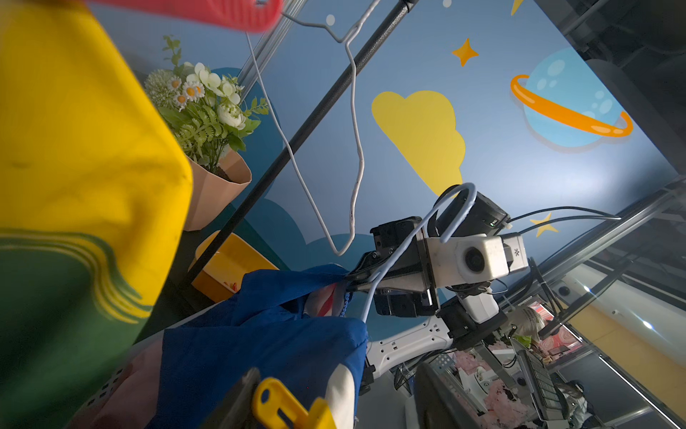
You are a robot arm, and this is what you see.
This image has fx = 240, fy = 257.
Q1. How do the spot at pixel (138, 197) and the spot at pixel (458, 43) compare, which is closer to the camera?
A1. The spot at pixel (138, 197).

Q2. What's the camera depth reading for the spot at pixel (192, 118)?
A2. 38.4 centimetres.

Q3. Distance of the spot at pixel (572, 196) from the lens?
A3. 61.6 centimetres.

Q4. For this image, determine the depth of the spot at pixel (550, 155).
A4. 60.7 centimetres.

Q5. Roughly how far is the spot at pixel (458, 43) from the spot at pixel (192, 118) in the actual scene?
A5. 62.9 centimetres.

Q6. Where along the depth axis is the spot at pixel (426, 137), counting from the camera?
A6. 65.7 centimetres.

